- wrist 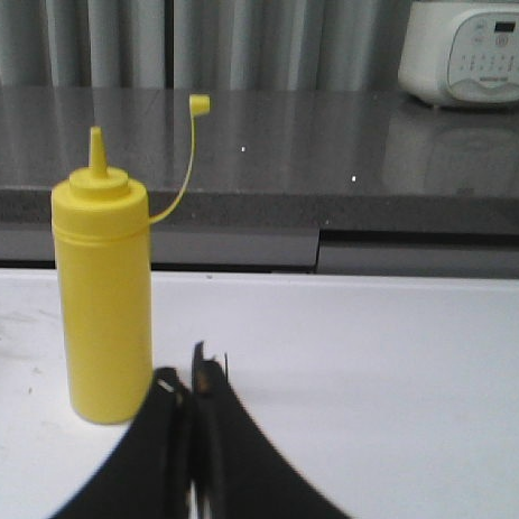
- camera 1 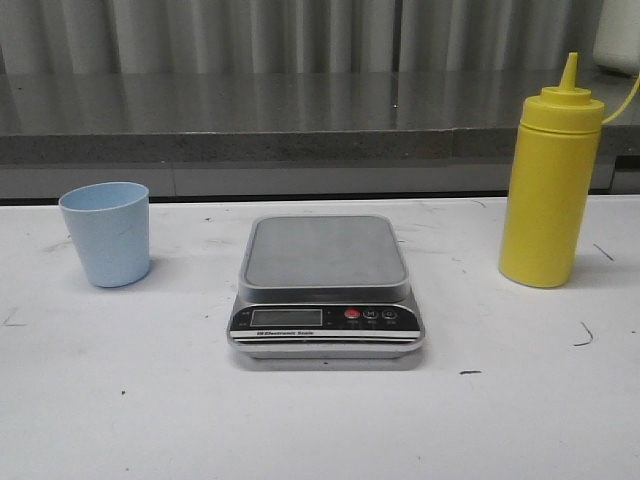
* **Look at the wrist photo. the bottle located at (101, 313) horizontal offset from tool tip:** left 55 millimeters
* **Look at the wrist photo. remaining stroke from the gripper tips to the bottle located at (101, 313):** 223 millimeters
